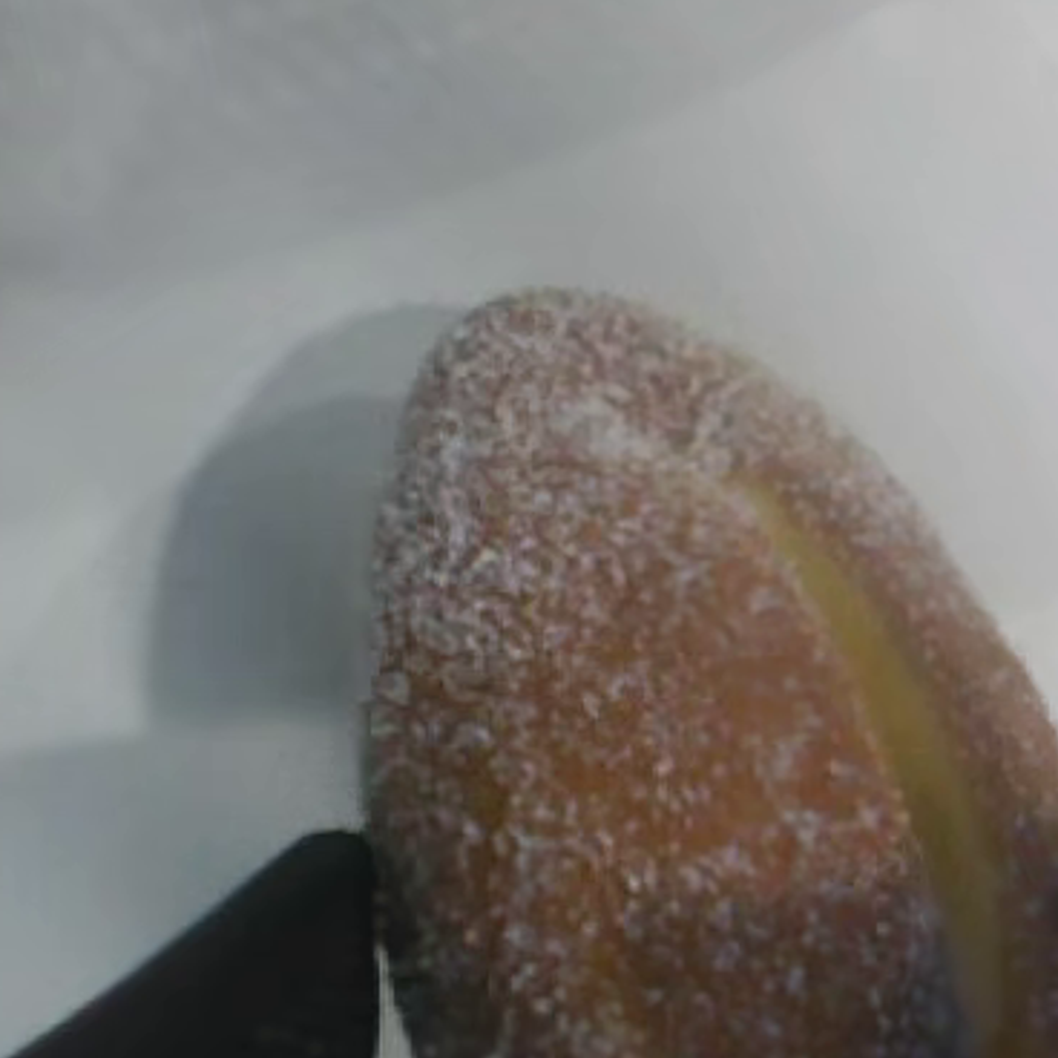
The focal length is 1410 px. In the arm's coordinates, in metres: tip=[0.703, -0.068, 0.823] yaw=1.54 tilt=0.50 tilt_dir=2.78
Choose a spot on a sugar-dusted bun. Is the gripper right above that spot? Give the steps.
Sugar-dusted bun: at (714, 835)
Going straight down, the gripper lands at: (768, 930)
Error right in the image ≈ -0.008 m
Error up in the image ≈ 0.010 m
Image right, in the arm's axes = (cos(yaw), sin(yaw)) = (cos(1.54), sin(1.54)) = (0.031, 1.000)
Image up, in the arm's axes = (-sin(yaw), cos(yaw)) = (-1.000, 0.031)
Move = error right × image right + error up × image up = -0.008 × (0.031, 1.000) + 0.010 × (-1.000, 0.031) = (-0.010, -0.008) m
New position = tip + move = (0.703, -0.068) + (-0.010, -0.008) = (0.693, -0.076) m
Length of the move = √((-0.010)² + (-0.008)²) = 0.013 m
Lined up (within 0.02 m)? 0.013 < 0.02, so yes
